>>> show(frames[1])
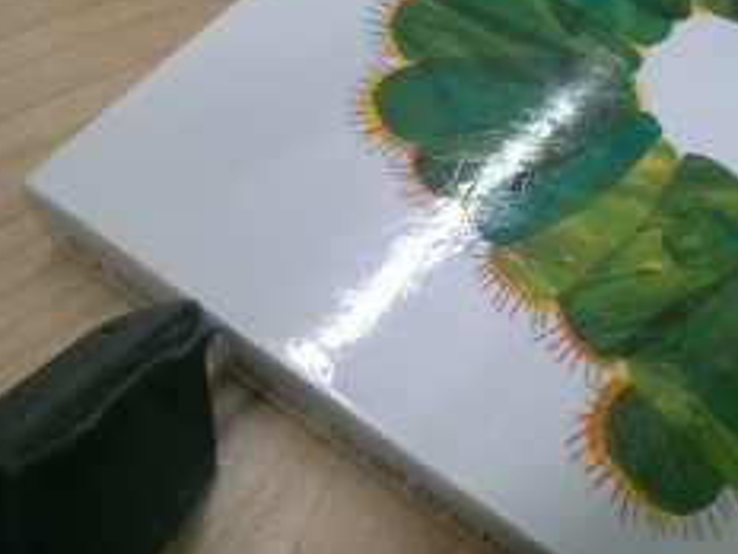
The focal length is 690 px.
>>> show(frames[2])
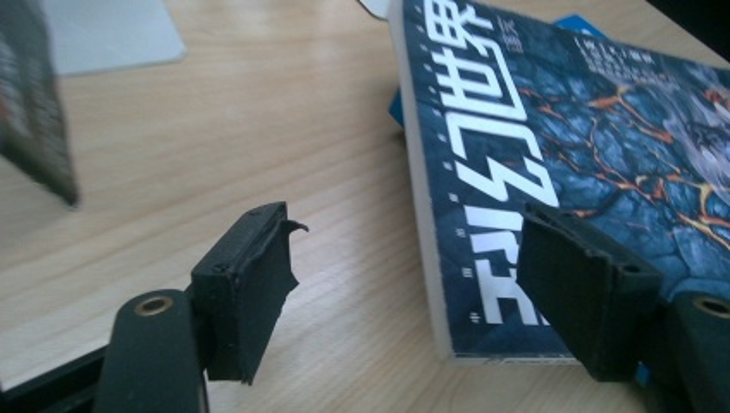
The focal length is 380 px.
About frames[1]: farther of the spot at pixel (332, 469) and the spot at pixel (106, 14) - The spot at pixel (106, 14)
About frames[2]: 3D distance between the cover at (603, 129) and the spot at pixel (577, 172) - 0.04 m
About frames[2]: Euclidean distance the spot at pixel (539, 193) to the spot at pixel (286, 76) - 0.15 m
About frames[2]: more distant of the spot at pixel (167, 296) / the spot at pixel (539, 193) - The spot at pixel (539, 193)
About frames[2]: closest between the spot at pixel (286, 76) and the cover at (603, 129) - The cover at (603, 129)
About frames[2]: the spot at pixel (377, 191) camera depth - 0.19 m
